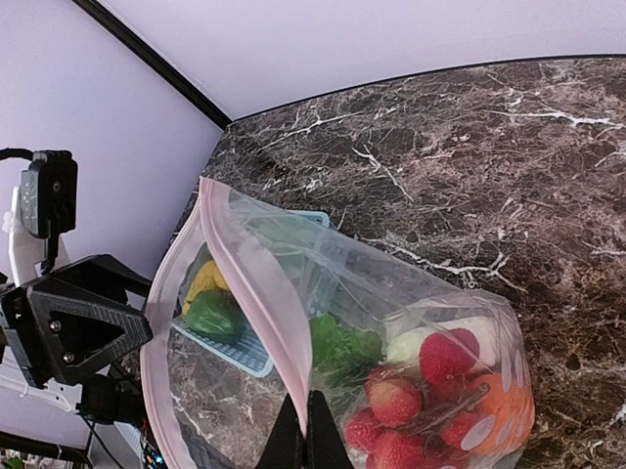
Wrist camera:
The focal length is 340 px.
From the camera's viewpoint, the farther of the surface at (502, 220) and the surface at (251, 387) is the surface at (251, 387).
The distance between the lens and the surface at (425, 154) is 460mm.
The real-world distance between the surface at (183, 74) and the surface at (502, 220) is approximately 840mm.
